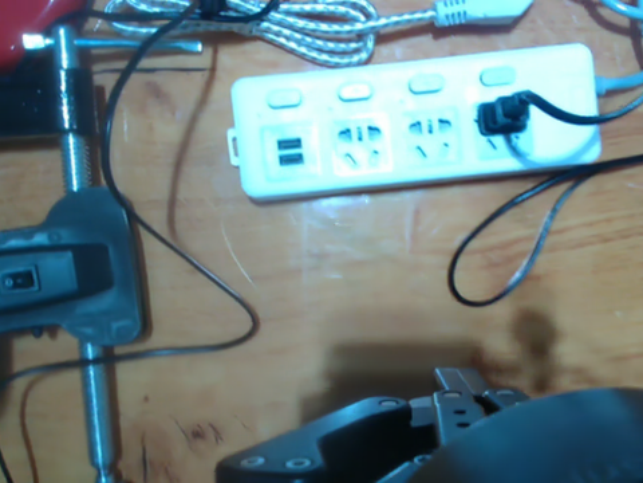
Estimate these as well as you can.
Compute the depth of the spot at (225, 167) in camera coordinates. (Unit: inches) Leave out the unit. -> 15.4
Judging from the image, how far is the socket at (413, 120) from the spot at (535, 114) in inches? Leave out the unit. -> 2.8
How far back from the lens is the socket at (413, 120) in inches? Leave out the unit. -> 13.9
